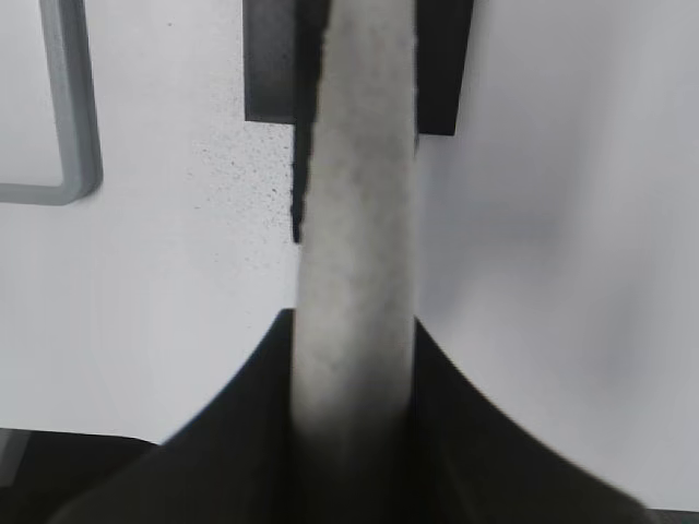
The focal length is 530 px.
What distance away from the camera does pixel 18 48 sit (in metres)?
0.187

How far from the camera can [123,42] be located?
0.191 metres

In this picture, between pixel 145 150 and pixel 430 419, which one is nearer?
pixel 430 419

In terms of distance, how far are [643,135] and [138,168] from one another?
0.637ft

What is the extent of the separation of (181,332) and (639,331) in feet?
0.670

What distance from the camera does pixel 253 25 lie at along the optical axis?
186 mm

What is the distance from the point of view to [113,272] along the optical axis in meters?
0.228

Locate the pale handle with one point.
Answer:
[355,218]

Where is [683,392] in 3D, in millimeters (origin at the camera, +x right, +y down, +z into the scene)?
(156, 71, 255)

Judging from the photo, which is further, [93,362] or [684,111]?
[93,362]

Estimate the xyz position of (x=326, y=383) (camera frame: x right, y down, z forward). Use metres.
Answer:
(-0.004, 0.023, 0.088)

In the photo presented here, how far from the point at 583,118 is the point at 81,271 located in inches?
8.30

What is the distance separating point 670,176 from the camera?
21.1cm

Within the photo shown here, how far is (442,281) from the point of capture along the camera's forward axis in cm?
23.0

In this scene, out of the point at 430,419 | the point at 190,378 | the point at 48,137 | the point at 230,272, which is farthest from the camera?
the point at 190,378

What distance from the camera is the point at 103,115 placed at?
7.93 inches

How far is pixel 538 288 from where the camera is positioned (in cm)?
23.2

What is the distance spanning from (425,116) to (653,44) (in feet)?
0.273
